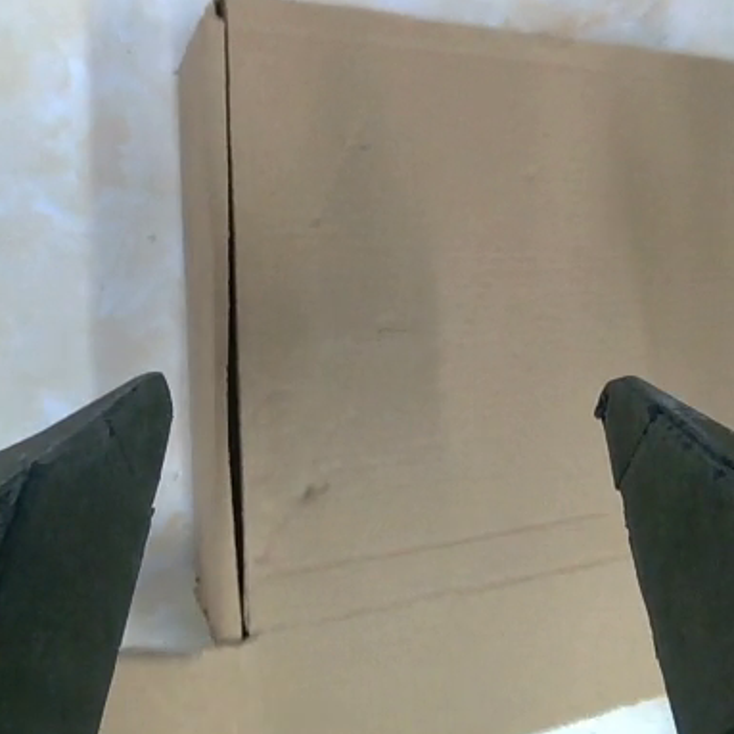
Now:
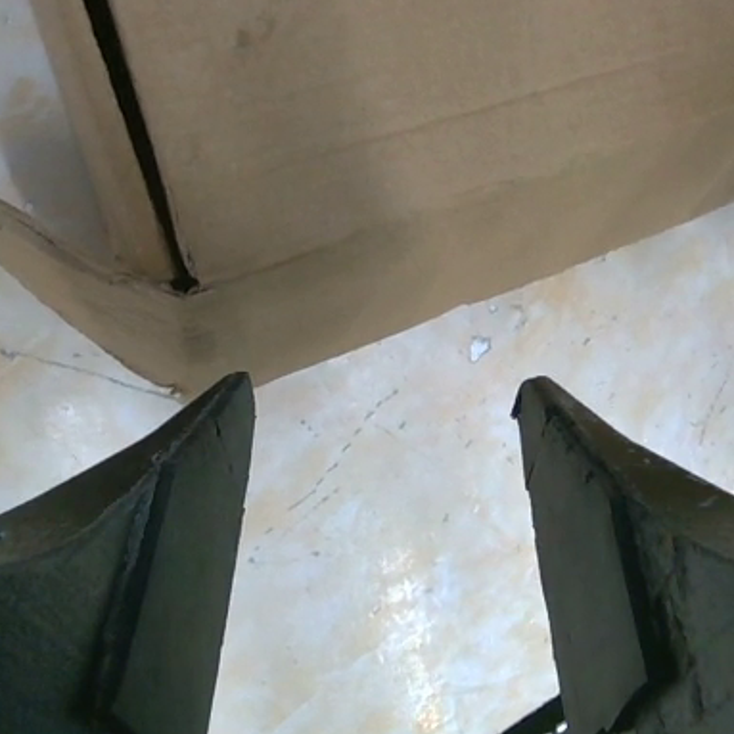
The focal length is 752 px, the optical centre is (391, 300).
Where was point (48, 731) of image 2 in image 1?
on the gripper
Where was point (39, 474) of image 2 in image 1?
out of view
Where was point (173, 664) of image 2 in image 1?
on the gripper
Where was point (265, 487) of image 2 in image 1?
out of view
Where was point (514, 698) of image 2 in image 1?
out of view
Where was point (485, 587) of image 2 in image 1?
out of view
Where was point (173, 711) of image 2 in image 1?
on the gripper
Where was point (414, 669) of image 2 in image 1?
out of view
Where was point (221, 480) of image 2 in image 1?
on the gripper
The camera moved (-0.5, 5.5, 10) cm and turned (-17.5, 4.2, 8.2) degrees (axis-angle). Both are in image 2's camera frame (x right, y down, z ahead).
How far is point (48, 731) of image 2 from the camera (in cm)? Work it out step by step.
In image 1: it moves with the camera, so can't triangulate
Depth by eye ~ 6.6 cm
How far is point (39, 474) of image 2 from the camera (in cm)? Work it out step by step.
In image 1: out of view, so can't triangulate
Depth by eye ~ 18.9 cm
